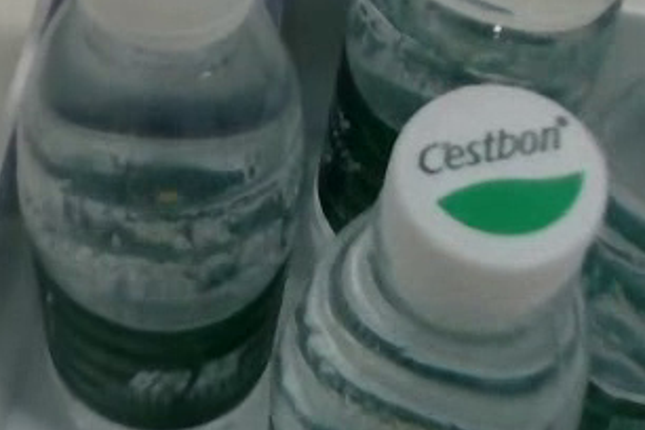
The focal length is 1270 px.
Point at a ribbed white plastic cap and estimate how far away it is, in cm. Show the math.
Pixel: (492, 211)
Endpoints: (449, 330), (528, 94)
Span in the image = sqrt((528 - 449)**2 + (330 - 94)**2) = 249 px
True span ~ 3.7 cm
Depth = focal length * true span / span in the image = 1270 * 3.7 / 249 = 18.9 cm
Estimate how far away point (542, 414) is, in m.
0.222
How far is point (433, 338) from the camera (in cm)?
20.4
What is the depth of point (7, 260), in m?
0.328
